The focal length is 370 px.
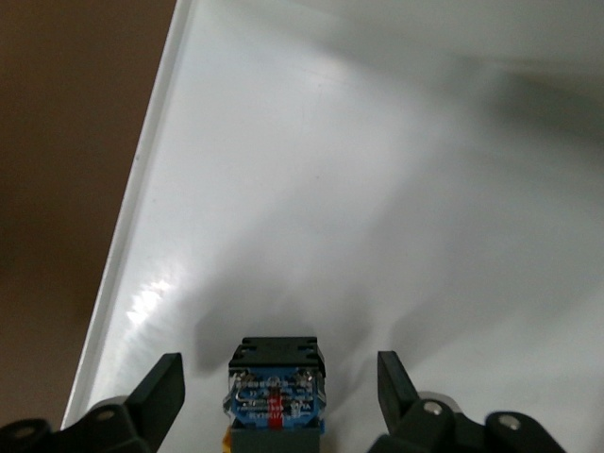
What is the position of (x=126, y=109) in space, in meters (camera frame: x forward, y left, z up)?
(0.171, 0.084, 0.056)

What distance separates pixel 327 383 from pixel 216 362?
5.4 centimetres

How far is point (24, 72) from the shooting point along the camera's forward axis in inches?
6.76

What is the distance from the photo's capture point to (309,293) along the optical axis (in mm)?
169

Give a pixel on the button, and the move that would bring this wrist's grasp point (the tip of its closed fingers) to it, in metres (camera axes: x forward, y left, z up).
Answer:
(276, 396), offset (-0.024, 0.000, -0.005)

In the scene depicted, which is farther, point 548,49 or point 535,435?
point 548,49

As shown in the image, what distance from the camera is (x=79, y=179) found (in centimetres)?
17.6

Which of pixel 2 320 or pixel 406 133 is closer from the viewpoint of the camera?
pixel 406 133

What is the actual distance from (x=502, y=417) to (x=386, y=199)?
0.306ft

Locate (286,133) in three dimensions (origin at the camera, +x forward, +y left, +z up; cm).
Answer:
(16.3, 0.8, 4.2)

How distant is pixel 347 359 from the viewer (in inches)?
6.76

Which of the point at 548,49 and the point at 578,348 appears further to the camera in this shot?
the point at 578,348

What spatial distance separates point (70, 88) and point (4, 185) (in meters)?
0.058

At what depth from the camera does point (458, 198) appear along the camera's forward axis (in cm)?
16.3

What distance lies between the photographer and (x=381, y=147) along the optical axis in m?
0.162

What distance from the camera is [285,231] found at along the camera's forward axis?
167 mm

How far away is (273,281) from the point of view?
0.170 meters

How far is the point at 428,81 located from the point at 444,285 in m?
0.091
